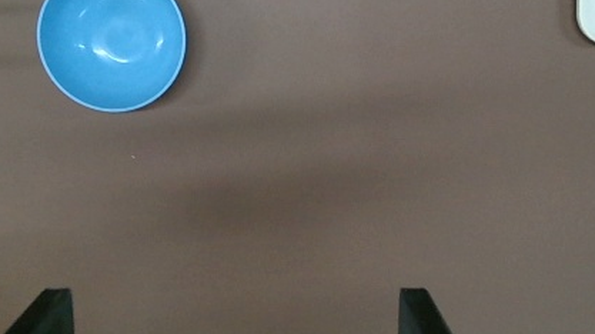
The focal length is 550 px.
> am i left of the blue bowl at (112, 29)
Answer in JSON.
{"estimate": false}
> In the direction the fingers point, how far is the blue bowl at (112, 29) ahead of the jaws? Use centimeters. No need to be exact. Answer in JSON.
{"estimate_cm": 38}
